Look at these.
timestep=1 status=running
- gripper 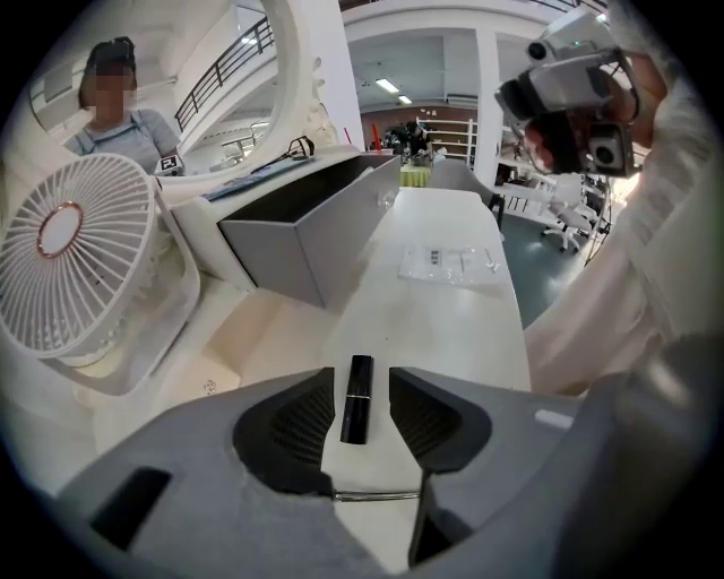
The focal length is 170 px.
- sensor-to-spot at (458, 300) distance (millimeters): 200
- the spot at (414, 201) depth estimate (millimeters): 448
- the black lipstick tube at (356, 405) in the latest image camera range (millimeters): 126
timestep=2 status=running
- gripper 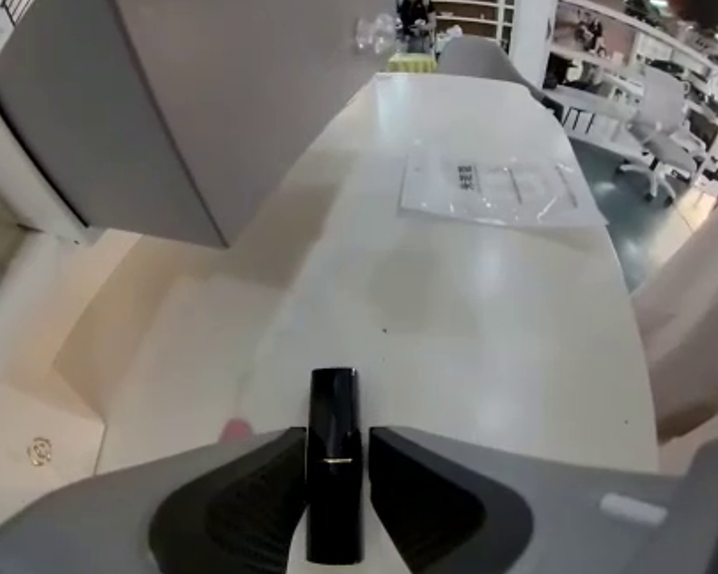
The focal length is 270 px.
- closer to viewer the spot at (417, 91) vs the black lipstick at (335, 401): black lipstick at (335, 401)
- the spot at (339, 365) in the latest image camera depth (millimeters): 130
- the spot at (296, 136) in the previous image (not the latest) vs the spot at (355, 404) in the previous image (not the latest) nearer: spot at (355, 404) in the previous image (not the latest)
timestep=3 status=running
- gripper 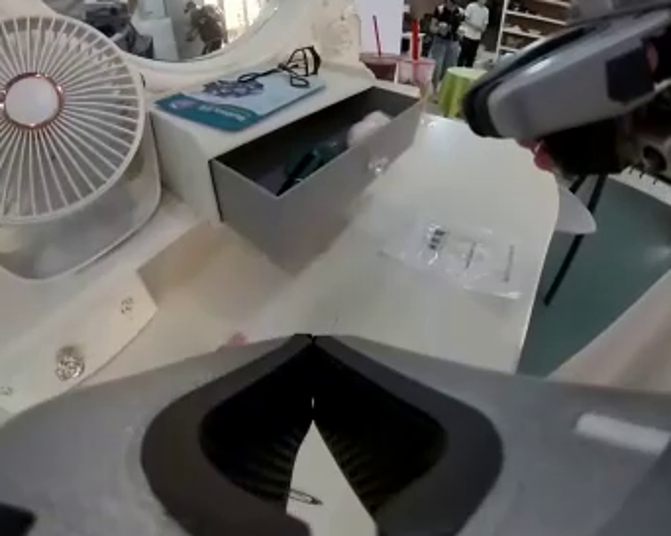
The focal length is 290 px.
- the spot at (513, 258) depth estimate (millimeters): 332
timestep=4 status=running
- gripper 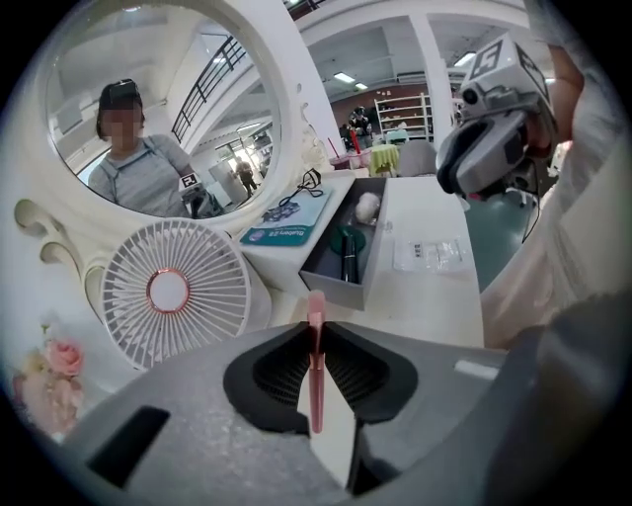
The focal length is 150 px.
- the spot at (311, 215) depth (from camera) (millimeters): 203
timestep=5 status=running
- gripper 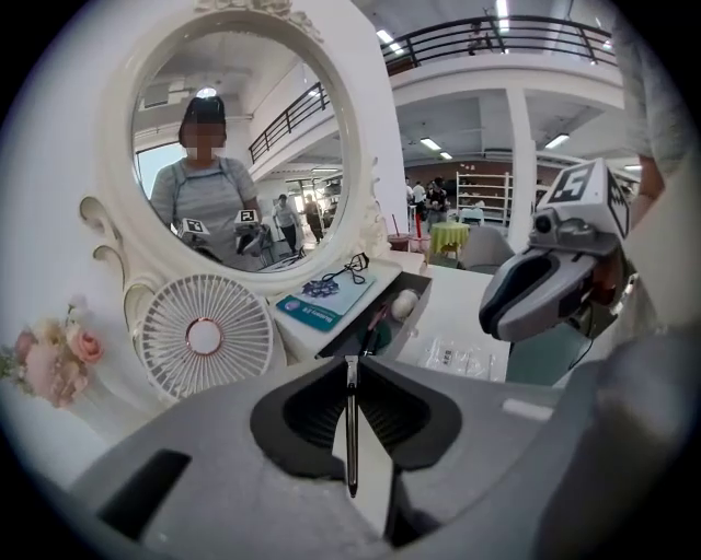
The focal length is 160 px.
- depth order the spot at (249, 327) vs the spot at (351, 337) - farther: spot at (351, 337)
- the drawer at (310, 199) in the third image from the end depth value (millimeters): 194
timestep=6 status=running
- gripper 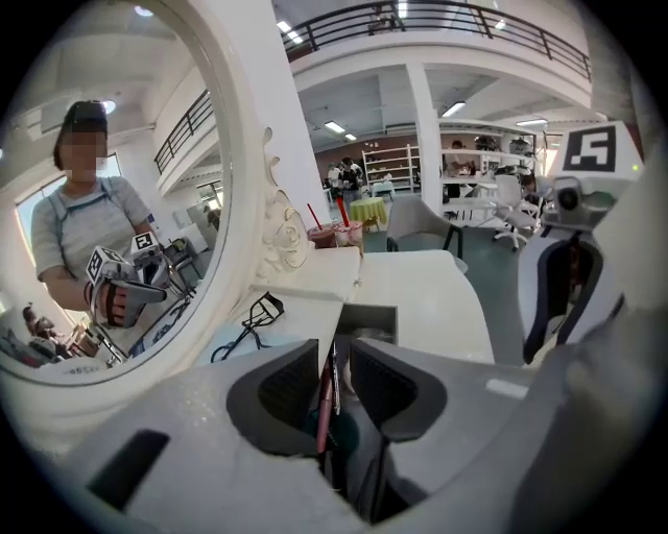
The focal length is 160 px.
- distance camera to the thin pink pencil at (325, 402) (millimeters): 125
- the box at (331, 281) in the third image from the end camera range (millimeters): 137
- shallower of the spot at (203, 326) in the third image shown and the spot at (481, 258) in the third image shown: spot at (203, 326) in the third image shown
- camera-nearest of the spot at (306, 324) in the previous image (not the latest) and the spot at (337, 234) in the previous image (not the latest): spot at (306, 324) in the previous image (not the latest)
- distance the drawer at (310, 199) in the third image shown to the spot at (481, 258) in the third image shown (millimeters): 235
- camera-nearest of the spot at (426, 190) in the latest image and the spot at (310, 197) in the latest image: spot at (310, 197) in the latest image
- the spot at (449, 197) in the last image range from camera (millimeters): 2342
